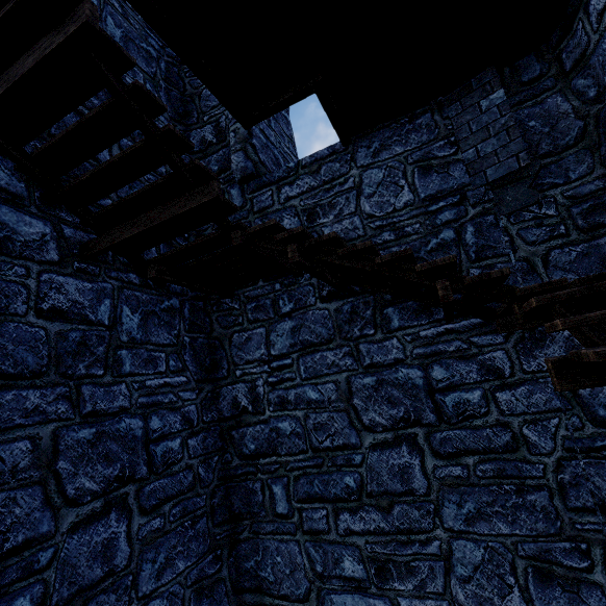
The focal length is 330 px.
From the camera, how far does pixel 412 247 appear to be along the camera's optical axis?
15.4 ft

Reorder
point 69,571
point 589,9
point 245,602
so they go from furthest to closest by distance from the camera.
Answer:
point 245,602 → point 589,9 → point 69,571

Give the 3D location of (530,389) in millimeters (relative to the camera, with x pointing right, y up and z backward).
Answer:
(2666, -1017, -3904)

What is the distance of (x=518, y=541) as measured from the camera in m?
3.74

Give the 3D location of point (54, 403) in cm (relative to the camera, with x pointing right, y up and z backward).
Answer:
(-257, -104, -344)

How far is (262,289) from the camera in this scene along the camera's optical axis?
5613mm

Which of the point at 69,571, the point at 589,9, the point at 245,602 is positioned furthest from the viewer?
the point at 245,602

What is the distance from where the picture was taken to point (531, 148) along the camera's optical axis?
4270mm

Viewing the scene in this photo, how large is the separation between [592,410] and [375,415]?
240 centimetres

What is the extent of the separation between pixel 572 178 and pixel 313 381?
4.20 m

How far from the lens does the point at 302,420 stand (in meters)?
4.99

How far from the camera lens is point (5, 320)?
10.6 ft

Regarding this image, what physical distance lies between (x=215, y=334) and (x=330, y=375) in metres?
2.18

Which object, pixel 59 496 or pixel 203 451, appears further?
pixel 203 451

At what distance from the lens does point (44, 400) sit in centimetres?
336

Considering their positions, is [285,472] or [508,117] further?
[285,472]

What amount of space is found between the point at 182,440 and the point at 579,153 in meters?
6.35

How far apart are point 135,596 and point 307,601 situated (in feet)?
7.52

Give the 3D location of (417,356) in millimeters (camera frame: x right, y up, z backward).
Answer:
(1529, -717, -4465)

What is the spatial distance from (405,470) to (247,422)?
248 centimetres

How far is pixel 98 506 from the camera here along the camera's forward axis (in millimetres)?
3565

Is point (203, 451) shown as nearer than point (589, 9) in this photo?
No

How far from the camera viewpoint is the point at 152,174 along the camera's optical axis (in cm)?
567
